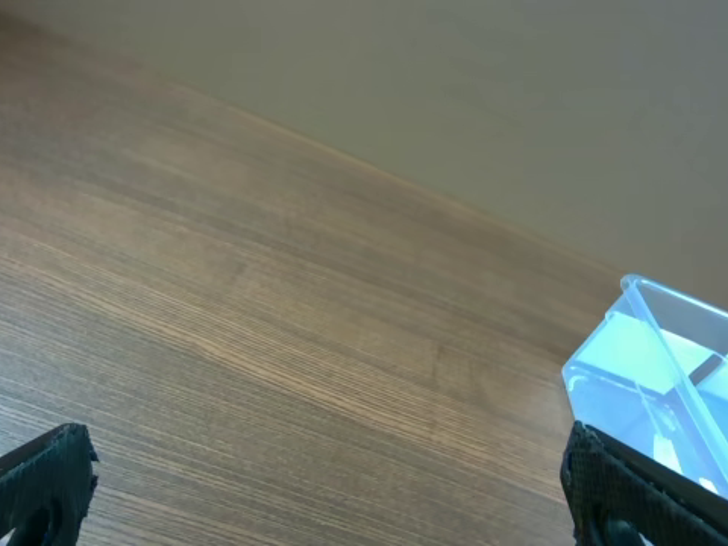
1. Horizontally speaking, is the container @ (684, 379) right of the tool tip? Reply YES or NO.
YES
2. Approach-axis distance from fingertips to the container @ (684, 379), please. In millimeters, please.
The forward distance from the fingertips along the gripper's pointing direction to the container @ (684, 379) is 151 mm.
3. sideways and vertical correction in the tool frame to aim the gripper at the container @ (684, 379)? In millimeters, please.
To center the container @ (684, 379) on the tool axis, the gripper moves 201 mm right and 103 mm down.
